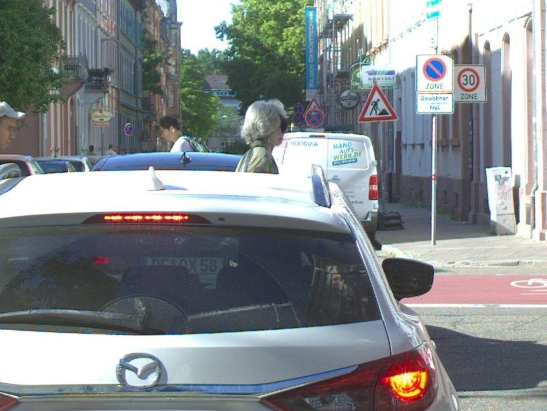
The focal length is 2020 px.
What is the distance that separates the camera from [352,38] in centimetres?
7350

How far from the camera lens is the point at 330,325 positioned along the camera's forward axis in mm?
5230

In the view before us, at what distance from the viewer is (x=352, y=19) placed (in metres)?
73.4

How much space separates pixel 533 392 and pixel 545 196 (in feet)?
68.1

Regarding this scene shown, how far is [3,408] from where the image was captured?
5.17 meters

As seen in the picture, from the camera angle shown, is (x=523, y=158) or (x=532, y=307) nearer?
(x=532, y=307)

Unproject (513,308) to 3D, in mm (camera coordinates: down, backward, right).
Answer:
(927, -18386, 2185)

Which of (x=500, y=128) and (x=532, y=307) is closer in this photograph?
(x=532, y=307)

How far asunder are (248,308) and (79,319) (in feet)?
1.43

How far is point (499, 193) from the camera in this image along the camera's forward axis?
129ft

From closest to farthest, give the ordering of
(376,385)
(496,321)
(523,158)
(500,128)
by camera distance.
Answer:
(376,385) → (496,321) → (523,158) → (500,128)

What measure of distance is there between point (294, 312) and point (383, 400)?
431mm

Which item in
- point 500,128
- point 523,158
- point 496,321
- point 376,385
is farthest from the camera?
point 500,128

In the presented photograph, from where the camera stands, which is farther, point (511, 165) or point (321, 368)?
point (511, 165)

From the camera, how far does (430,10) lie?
179 feet

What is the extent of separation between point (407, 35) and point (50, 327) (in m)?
57.9

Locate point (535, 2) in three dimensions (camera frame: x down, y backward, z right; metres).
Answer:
(-3.30, -33.06, 4.30)

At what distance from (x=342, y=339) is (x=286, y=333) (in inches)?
8.5

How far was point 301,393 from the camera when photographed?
516cm

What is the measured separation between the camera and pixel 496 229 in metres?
36.0

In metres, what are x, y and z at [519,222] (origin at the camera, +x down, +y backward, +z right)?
(0.29, -33.92, 4.13)

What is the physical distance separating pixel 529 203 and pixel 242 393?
2908cm

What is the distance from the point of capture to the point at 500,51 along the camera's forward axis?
38.9m
